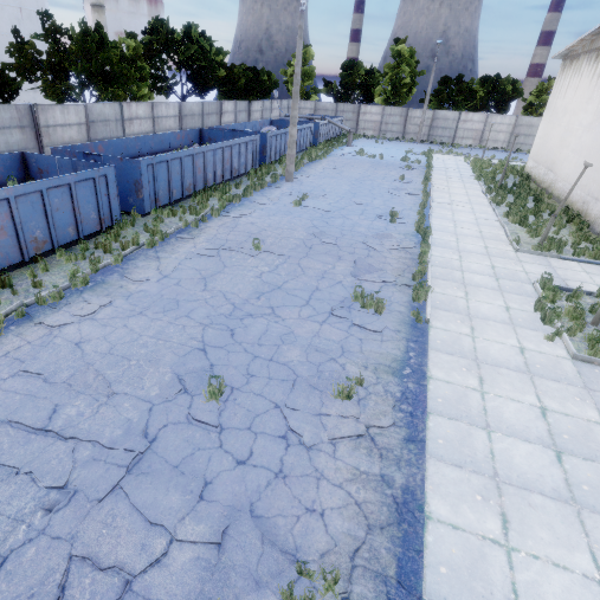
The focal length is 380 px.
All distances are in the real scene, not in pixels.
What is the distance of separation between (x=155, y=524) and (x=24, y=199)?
30.4ft

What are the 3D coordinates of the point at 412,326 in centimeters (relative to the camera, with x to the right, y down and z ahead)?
(270, 60, 956)

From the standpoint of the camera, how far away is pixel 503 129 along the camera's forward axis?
144 ft

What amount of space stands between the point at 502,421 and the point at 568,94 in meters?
26.7

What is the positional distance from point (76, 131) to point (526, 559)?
2252 cm

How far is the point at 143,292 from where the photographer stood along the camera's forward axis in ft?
31.7

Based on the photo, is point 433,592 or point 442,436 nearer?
point 433,592

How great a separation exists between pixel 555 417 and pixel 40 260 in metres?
12.9

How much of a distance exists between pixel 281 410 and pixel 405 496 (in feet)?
7.39

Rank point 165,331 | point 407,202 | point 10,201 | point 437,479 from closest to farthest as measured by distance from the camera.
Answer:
1. point 437,479
2. point 165,331
3. point 10,201
4. point 407,202

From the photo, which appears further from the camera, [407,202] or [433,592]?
[407,202]

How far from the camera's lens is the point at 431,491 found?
5745 millimetres

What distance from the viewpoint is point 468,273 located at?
12651mm

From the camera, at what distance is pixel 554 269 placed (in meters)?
13.7

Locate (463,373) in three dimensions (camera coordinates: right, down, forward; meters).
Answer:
(3.30, 1.47, 8.17)

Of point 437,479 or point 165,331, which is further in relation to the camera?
point 165,331

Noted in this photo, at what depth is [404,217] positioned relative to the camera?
58.2ft

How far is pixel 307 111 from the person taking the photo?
48789 millimetres

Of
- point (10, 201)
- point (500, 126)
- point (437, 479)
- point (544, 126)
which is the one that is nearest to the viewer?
point (437, 479)

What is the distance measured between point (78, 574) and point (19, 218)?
9.13 m

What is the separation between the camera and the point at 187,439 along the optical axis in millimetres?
5967

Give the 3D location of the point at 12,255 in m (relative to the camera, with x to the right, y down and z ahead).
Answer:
(-7.87, -1.23, 9.68)

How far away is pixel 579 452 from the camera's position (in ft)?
22.0
